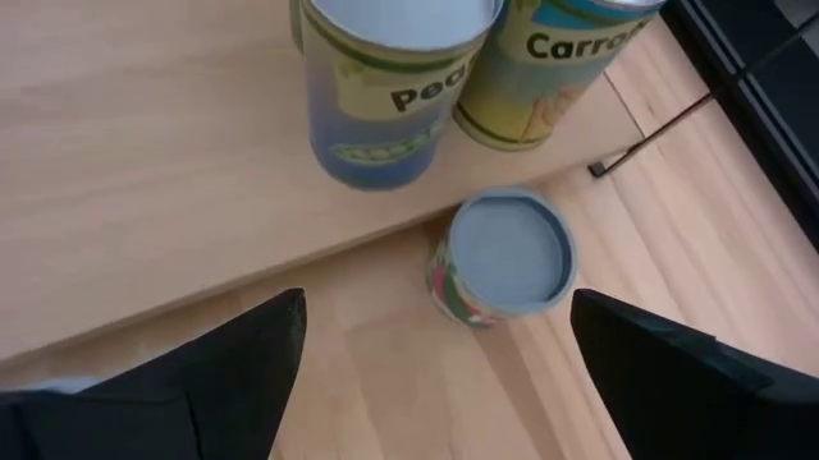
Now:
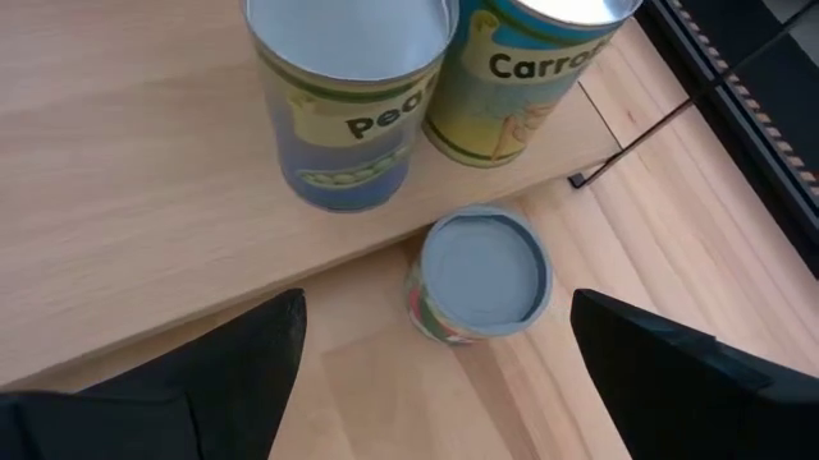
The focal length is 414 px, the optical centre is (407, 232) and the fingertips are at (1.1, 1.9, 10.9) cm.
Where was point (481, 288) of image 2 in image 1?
[507, 268]
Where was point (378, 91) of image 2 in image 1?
[425, 62]
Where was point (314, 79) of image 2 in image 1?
[364, 48]
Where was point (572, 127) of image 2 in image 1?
[596, 114]
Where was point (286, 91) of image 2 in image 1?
[334, 60]
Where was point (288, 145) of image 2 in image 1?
[325, 120]
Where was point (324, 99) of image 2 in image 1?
[373, 68]
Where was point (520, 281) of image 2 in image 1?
[544, 263]
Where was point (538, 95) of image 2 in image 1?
[573, 76]
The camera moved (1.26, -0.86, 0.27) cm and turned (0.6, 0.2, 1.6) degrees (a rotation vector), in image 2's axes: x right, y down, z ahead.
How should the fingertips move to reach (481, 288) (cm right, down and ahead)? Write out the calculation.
In image 1: (507, 268)
Lens distortion: small
Without the rotation = (507, 268) rotated by (-0.6, -0.2, -1.6) degrees = (507, 270)
Disparity in x = 507 - 481 = 26 px
Pixels from centre = 507 - 407 = 100 px
Depth = (focal length · move right - pixels from centre · move ahead) / disparity = (414 · 1.26 - 100 · 0.27) / 26 = (521.64 - 27) / 26 = 494.64 / 26 = 19.0 cm
Right of the camera = (x - centre x) · depth / focal length = (481 - 407) · 19.0 / 414 = 3.4 cm
Down from the camera = (y - centre y) · depth / focal length = (288 - 232) · 19.0 / 414 = 2.6 cm
From the fingertips = (right, down, depth) - fingertips = (3.4, 2.6, 19.0) - (1.1, 1.9, 10.9) = (2.3, 0.7, 8.1) cm
Between the fingers? no
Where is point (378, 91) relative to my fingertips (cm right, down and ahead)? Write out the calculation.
In image 1: (425, 62)
Lens distortion: small
Without the rotation = (425, 62) rotated by (-0.6, -0.2, -1.6) degrees = (419, 67)
Disparity in x = 419 - 378 = 41 px
Pixels from centre = 419 - 407 = 12 px
Depth = (focal length · move right - pixels from centre · move ahead) / disparity = (414 · 1.26 - 12 · 0.27) / 41 = (521.64 - 3.24) / 41 = 518.4 / 41 = 12.6 cm
Right of the camera = (x - centre x) · depth / focal length = (378 - 407) · 12.6 / 414 = -0.9 cm
Down from the camera = (y - centre y) · depth / focal length = (91 - 232) · 12.6 / 414 = -4.3 cm
From the fingertips = (right, down, depth) - fingertips = (-0.9, -4.3, 12.6) - (1.1, 1.9, 10.9) = (-2.0, -6.2, 1.7) cm
Between the fingers? no
